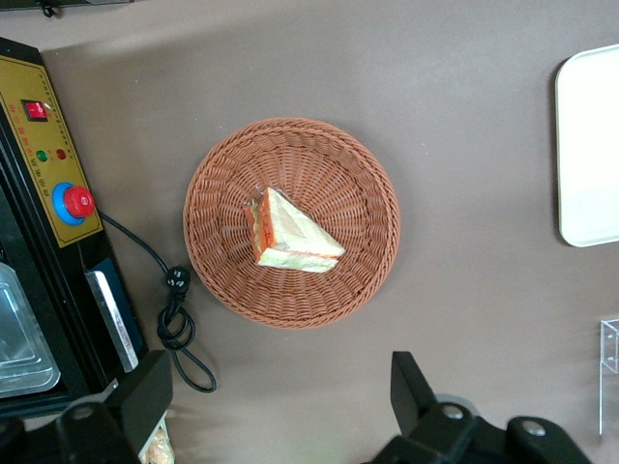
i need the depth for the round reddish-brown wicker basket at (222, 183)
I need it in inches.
About 21 inches.
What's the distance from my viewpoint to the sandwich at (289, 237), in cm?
About 45 centimetres.
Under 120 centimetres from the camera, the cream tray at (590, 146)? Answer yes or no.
Yes.
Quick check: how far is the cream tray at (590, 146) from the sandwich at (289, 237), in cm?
Close to 43 centimetres.
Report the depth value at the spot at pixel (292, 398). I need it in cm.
The spot at pixel (292, 398) sits about 64 centimetres away.
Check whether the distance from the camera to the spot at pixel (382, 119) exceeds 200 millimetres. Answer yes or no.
Yes.
